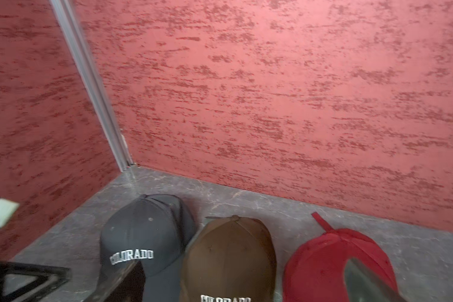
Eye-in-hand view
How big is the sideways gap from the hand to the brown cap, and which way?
Left by 2.7 centimetres
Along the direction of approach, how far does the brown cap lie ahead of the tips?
About 14.7 centimetres
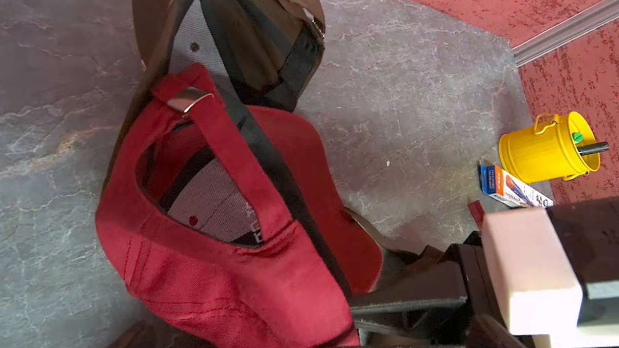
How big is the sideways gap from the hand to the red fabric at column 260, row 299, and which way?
Left by 2.5 centimetres
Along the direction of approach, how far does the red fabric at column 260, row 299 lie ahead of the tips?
About 5.2 centimetres
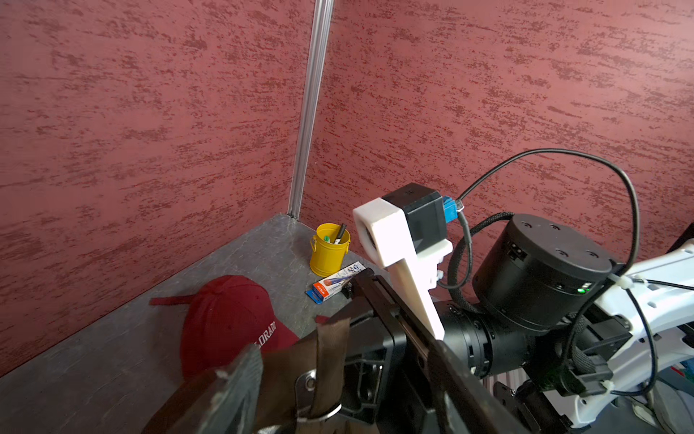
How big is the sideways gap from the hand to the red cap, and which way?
Left by 19.0 centimetres
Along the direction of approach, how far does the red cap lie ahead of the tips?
About 23.2 centimetres
